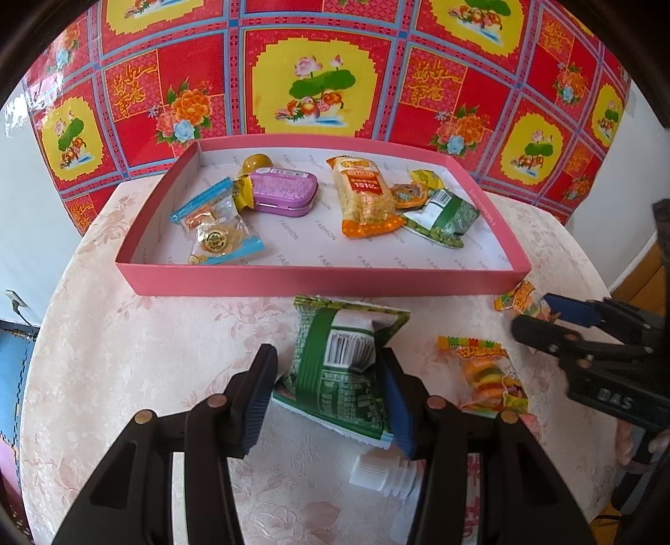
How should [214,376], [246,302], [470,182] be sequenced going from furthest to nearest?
[470,182]
[246,302]
[214,376]

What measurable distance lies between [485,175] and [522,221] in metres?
0.077

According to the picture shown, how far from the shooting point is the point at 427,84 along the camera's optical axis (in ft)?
0.578

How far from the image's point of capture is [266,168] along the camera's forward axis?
0.196 m

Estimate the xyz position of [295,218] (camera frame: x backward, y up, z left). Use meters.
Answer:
(-0.186, 0.050, 0.021)

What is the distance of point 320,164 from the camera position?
23.8 centimetres

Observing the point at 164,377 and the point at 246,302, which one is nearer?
the point at 164,377

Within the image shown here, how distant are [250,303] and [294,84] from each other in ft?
0.637

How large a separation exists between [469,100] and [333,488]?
335 millimetres

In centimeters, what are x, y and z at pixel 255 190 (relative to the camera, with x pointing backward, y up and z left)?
(-17.6, 7.0, 5.1)

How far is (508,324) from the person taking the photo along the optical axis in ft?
0.494

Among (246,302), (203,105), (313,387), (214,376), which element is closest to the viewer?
(313,387)

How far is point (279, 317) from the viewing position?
139mm

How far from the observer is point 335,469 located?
9.5 centimetres

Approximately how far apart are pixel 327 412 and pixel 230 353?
6.2cm

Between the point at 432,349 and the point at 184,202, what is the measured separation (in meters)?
0.219

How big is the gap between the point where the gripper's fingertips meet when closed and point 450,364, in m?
0.074

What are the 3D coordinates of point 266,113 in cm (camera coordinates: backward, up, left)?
(-19.7, 16.2, 5.5)

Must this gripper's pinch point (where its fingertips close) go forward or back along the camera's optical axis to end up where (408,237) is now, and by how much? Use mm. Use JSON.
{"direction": "forward", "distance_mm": 58}

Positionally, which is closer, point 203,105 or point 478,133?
point 203,105

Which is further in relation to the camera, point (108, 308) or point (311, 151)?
point (311, 151)

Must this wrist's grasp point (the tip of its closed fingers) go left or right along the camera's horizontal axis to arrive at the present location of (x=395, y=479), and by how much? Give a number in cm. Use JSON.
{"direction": "right", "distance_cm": 2.9}

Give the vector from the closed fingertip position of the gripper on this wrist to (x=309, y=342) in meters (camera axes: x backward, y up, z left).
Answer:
(0.033, 0.013, 0.006)

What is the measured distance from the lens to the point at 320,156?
23.6 centimetres

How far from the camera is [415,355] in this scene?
133mm

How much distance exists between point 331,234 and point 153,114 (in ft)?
0.716

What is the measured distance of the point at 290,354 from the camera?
0.127 m
